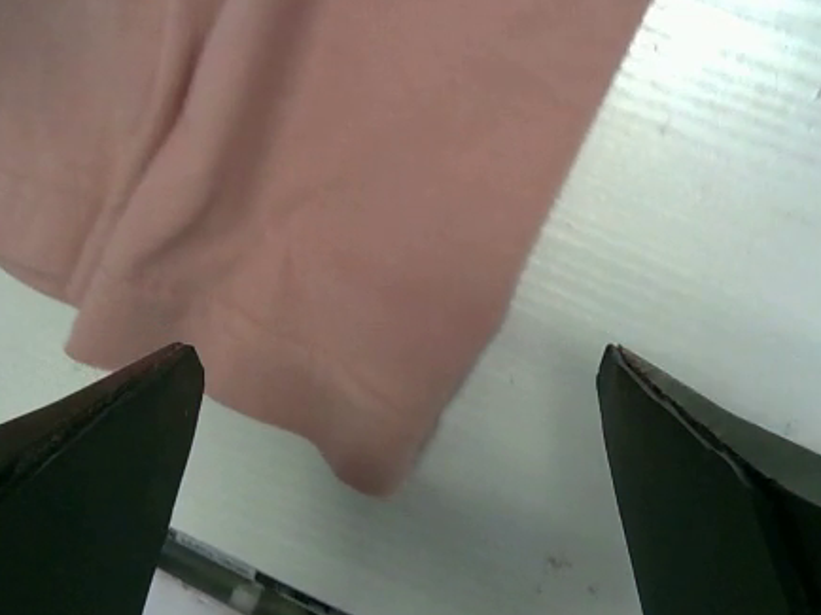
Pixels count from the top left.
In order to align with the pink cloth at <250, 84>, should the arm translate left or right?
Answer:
Left
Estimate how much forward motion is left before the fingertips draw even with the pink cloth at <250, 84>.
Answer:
88mm
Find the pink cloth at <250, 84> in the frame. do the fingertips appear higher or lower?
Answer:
Lower
